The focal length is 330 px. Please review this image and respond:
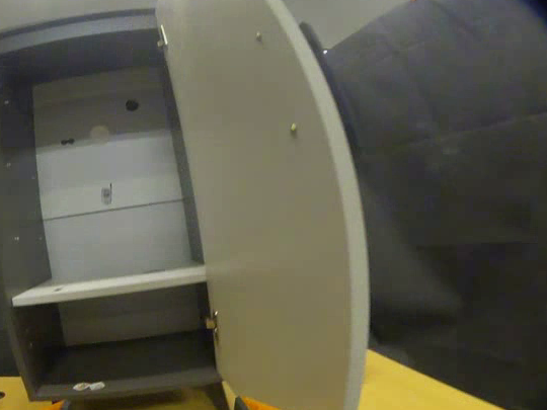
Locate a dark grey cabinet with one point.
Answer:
(98,222)

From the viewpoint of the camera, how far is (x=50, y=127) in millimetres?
623

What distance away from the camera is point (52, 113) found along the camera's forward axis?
627 millimetres

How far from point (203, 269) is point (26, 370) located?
14.79 inches

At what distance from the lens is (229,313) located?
0.443m

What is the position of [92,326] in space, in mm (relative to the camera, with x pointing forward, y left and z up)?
(593, 389, -309)

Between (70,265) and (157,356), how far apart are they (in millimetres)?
309

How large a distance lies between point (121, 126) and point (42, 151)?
0.662ft

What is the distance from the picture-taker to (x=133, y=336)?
0.631 metres

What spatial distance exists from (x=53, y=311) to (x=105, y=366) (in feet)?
0.615

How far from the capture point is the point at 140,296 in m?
0.650

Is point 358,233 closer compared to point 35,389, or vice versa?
point 358,233

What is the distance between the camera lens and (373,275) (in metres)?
1.053

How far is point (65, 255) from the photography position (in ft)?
1.993

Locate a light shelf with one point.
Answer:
(108, 284)

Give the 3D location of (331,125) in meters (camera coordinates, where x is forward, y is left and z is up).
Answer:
(0.220, -0.044, 0.063)

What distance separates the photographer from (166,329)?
66.8cm
